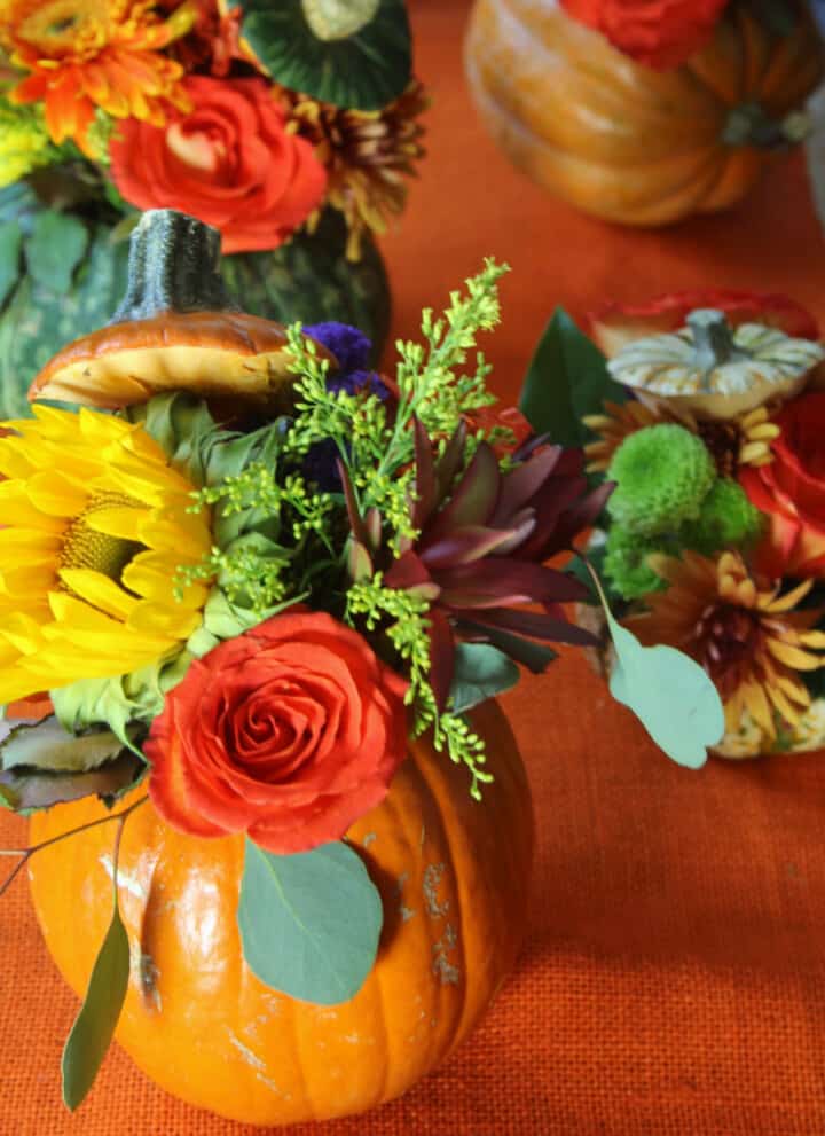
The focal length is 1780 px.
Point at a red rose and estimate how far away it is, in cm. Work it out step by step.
Pixel: (279, 735)
Opposite edges: (152, 799), (398, 675)
Size in pixels = sqrt((398 - 152)^2 + (799 - 675)^2) = 275 px
Actual size: about 7.2 cm
Distance = focal length * actual size / size in pixels = 1780 * 7.2 / 275 = 46.6 cm
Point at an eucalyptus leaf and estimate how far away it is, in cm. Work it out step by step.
Pixel: (666, 692)
Opposite edges: (590, 569), (705, 761)
Size in pixels = sqrt((705 - 590)^2 + (761 - 569)^2) = 224 px
Actual size: about 5.9 cm
Distance = focal length * actual size / size in pixels = 1780 * 5.9 / 224 = 46.9 cm
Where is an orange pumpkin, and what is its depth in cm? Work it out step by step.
Pixel: (264, 1026)
Opposite edges: (71, 985), (525, 899)
Size in pixels = sqrt((525 - 71)^2 + (985 - 899)^2) = 462 px
Actual size: about 13.6 cm
Distance = focal length * actual size / size in pixels = 1780 * 13.6 / 462 = 52.4 cm
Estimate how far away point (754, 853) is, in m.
0.672
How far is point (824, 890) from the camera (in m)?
0.660
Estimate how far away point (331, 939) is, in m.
0.483
